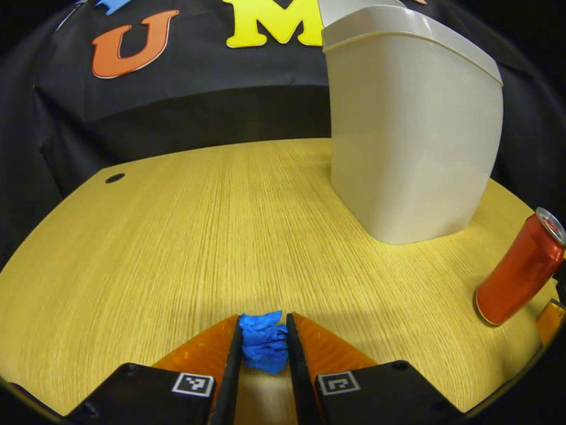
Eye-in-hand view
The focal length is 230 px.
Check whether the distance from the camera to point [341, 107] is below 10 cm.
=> No
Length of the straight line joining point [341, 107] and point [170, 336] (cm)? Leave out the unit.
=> 29.7
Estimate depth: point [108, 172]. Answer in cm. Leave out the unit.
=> 48.1
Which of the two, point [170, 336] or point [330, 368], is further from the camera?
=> point [170, 336]
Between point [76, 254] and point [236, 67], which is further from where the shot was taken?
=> point [236, 67]
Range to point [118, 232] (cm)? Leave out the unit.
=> 23.6
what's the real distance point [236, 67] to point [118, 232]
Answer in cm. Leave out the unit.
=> 51.7
